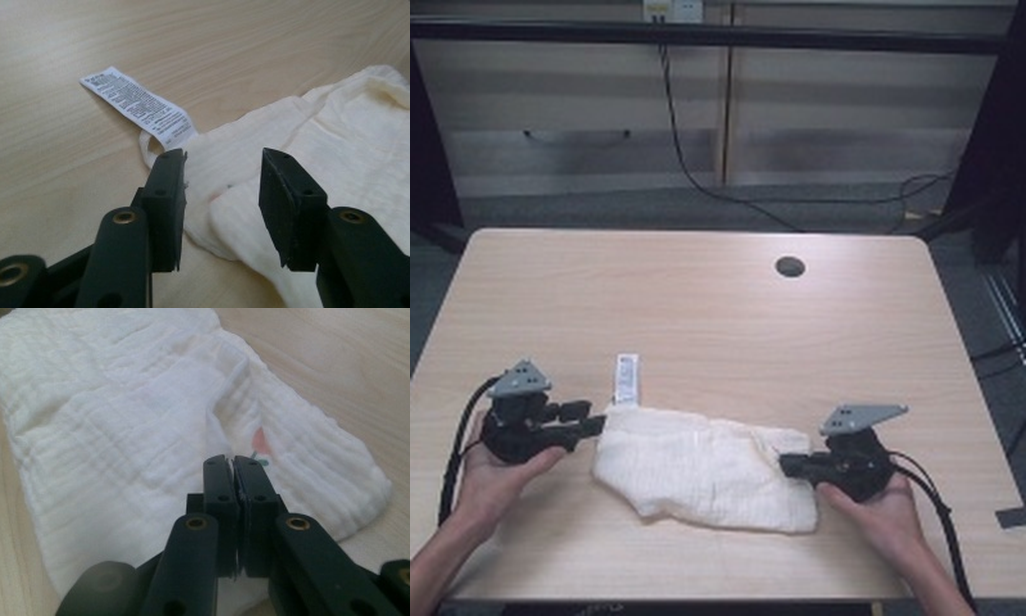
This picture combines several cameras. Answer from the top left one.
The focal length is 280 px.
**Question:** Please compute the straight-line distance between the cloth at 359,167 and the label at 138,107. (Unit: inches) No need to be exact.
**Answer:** 6

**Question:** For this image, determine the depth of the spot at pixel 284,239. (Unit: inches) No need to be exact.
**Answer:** 3

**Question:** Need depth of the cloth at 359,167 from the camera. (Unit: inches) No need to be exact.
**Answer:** 8

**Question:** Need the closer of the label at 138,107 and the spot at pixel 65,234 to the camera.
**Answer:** spot at pixel 65,234

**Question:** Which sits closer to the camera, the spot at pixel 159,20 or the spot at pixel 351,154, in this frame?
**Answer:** spot at pixel 351,154

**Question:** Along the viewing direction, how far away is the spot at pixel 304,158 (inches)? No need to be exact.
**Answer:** 8

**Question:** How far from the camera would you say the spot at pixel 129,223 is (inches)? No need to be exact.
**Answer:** 3

